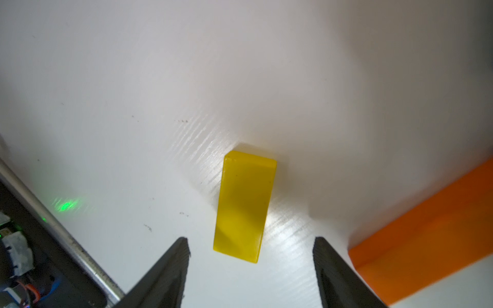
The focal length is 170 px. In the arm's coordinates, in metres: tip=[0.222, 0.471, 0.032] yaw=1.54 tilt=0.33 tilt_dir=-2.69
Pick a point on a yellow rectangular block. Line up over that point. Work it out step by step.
Yellow rectangular block: pixel (244, 207)
Where the gripper would land: (249, 242)
Offset right in the picture ~ -0.003 m
Offset up in the picture ~ 0.021 m
Picture right, in the arm's axes = (cos(yaw), sin(yaw)) = (cos(1.54), sin(1.54)) = (0.031, 1.000)
Picture up, in the arm's axes = (-sin(yaw), cos(yaw)) = (-1.000, 0.031)
Move = offset right * picture right + offset up * picture up = -0.003 * (0.031, 1.000) + 0.021 * (-1.000, 0.031) = (-0.021, -0.002) m
Goal = tip + move = (0.222, 0.471) + (-0.021, -0.002) = (0.201, 0.469) m
Distance to move = sqrt((-0.021)**2 + (-0.002)**2) = 0.021 m
Lined up already (within 0.02 m)? 0.021 >= 0.02, so no
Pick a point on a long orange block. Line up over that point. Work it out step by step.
Long orange block: pixel (426, 240)
Where the gripper would land: (249, 242)
Offset right in the picture ~ 0.091 m
Offset up in the picture ~ 0.011 m
Picture right, in the arm's axes = (cos(yaw), sin(yaw)) = (cos(1.54), sin(1.54)) = (0.031, 1.000)
Picture up, in the arm's axes = (-sin(yaw), cos(yaw)) = (-1.000, 0.031)
Move = offset right * picture right + offset up * picture up = 0.091 * (0.031, 1.000) + 0.011 * (-1.000, 0.031) = (-0.008, 0.091) m
Goal = tip + move = (0.222, 0.471) + (-0.008, 0.091) = (0.214, 0.562) m
Distance to move = sqrt((-0.008)**2 + 0.091**2) = 0.091 m
Lined up already (within 0.02 m)? 0.091 >= 0.02, so no
